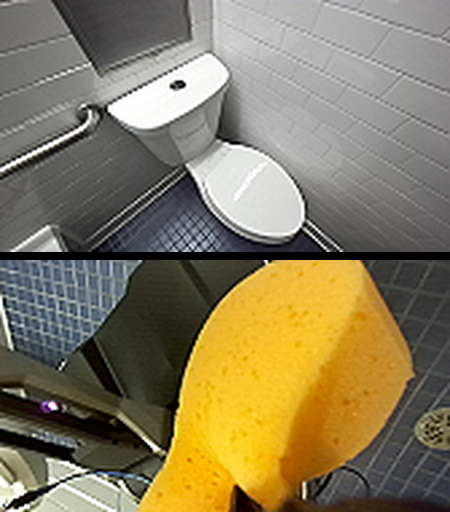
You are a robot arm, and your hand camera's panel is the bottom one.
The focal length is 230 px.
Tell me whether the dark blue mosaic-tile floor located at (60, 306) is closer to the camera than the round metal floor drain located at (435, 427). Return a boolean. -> false
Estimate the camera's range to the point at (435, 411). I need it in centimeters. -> I'd say 55.7 centimetres.
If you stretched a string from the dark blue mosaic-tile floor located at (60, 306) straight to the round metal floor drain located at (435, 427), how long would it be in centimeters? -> Around 122.8 centimetres.
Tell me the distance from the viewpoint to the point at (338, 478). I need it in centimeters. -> It's about 72.2 centimetres away.
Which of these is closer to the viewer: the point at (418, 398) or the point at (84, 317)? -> It's the point at (418, 398).
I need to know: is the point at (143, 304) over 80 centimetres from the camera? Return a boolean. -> false
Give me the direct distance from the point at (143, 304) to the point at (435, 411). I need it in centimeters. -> 70.1 centimetres
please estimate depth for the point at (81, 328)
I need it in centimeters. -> Around 86.7 centimetres.
